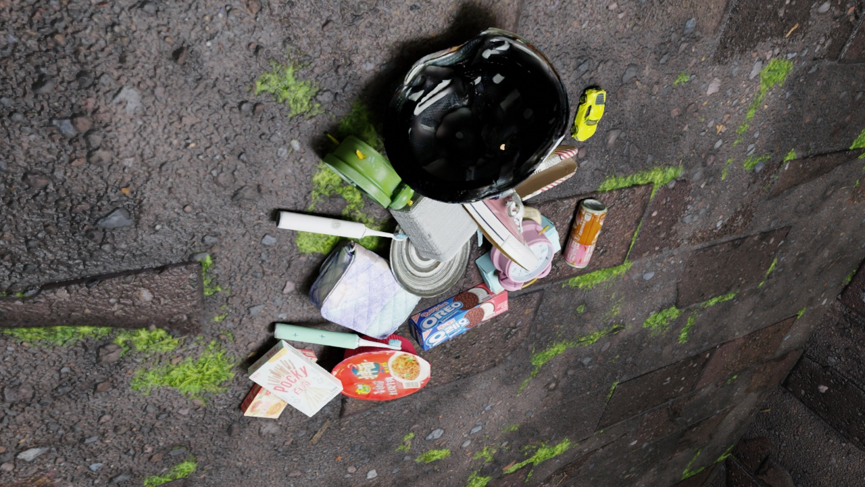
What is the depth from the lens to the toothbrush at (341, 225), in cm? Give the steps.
Edge pixels: (278, 218), (406, 238)
Physical size across the view ≈ 20.7 cm
Size in the image = √((406 - 278)² + (238 - 218)²) = 130 px
Focal length ≈ 620 px
Distance = focal length · physical size / size in the image = 620 · 20.7 / 130 = 98.7 cm
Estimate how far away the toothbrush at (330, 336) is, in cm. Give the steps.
Edge pixels: (274, 329), (401, 348)
Physical size across the view ≈ 22.5 cm
Size in the image = √((401 - 274)² + (348 - 329)²) = 128 px
Distance = focal length · physical size / size in the image = 620 · 22.5 / 128 = 109.0 cm
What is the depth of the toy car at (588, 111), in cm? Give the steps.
Edge pixels: (597, 87), (581, 141)
Physical size across the view ≈ 10.5 cm
Size in the image = √((597 - 581)² + (141 - 87)²) = 56 px
Distance = focal length · physical size / size in the image = 620 · 10.5 / 56 = 116.2 cm
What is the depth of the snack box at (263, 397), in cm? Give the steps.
Edge pixels: (301, 348), (255, 417)
Physical size across the view ≈ 15.3 cm
Size in the image = √((301 - 255)² + (417 - 348)²) = 83 px
Distance = focal length · physical size / size in the image = 620 · 15.3 / 83 = 114.3 cm
